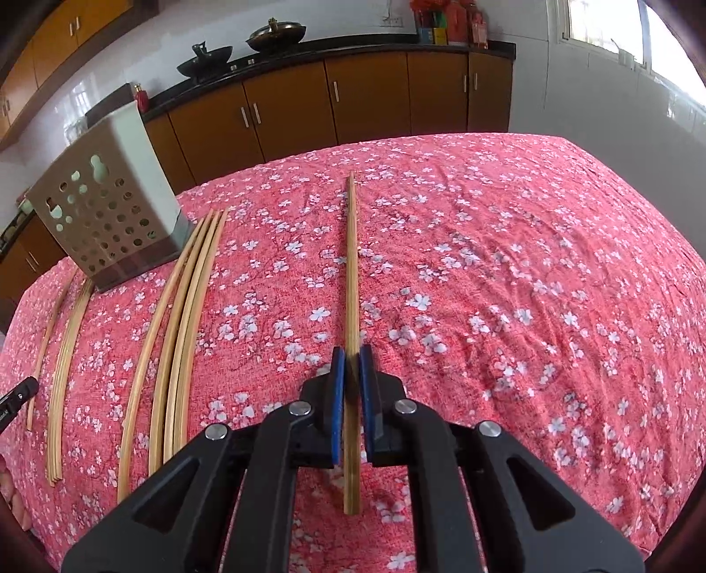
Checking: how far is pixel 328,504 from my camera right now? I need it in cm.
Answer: Approx. 8.6 cm.
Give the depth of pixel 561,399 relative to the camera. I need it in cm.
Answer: Approx. 9.6 cm.
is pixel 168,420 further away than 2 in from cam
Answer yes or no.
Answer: Yes.
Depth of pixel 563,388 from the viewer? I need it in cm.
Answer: Approx. 9.9 cm.
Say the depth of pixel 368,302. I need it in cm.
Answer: Approx. 15.2 cm.
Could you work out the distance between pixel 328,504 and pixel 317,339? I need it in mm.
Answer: Approx. 83 mm.
